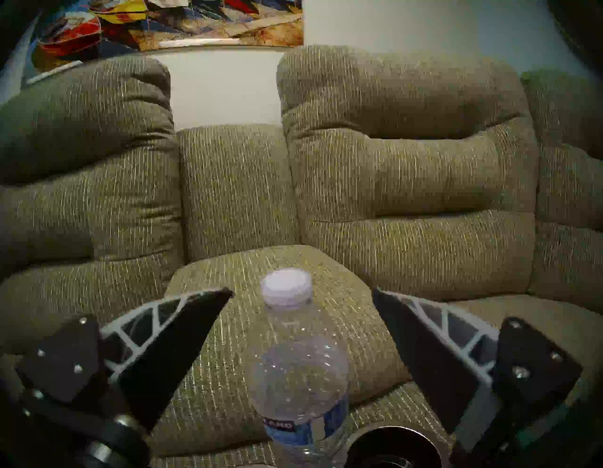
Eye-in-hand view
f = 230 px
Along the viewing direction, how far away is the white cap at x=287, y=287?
12 centimetres.

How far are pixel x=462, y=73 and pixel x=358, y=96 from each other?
29 centimetres.

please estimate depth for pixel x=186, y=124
80 centimetres.

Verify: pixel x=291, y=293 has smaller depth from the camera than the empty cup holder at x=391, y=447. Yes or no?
Yes.

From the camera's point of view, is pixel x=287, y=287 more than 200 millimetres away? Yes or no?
No.

